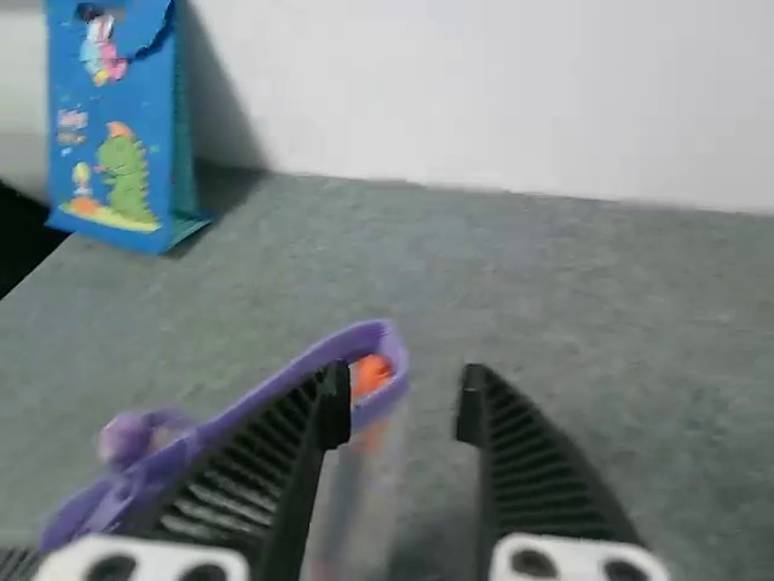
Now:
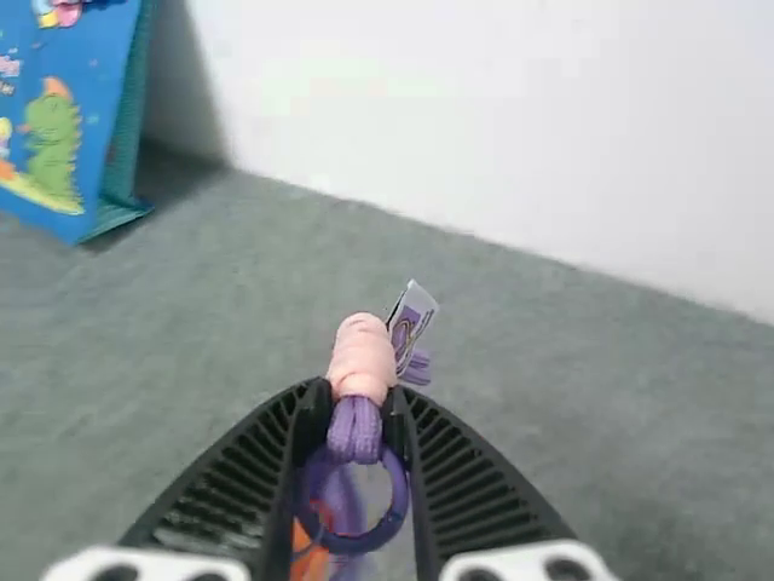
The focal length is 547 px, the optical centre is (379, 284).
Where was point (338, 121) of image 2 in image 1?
[361, 110]
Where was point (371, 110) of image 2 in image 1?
[388, 95]
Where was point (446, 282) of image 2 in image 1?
[477, 231]
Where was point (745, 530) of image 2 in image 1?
out of view
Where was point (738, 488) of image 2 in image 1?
out of view
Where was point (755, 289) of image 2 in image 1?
out of view
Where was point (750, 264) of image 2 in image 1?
out of view
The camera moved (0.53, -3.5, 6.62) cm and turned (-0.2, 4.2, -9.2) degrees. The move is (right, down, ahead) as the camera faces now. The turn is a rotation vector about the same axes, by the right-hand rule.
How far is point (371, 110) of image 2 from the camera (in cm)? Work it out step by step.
Match in image 1: (388, 95)
Lens distortion: small
Corrected for the turn = (388, 95) rotated by (0.2, -4.2, 9.2) degrees = (378, 94)
Parallax in y = 94 - 110 = -16 px
Pixels from centre = 94 - 284 = -190 px
Depth = (focal length × move down - pixels from centre × move ahead) / parallax = (547 × (-3.5) - (-190) × 6.62) / (-16) = (-1914.5 - (-1257.8)) / (-16) = -656.7 / (-16) = 41.0 cm
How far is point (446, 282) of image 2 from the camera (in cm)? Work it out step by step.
Match in image 1: (477, 231)
Lens distortion: small
Corrected for the turn = (477, 231) rotated by (0.2, -4.2, 9.2) degrees = (444, 243)
Parallax in y = 243 - 282 = -39 px
Pixels from centre = 243 - 284 = -41 px
Depth = (focal length × move down - pixels from centre × move ahead) / parallax = (547 × (-3.5) - (-41) × 6.62) / (-39) = (-1914.5 - (-271.42)) / (-39) = -1643.08 / (-39) = 42.1 cm
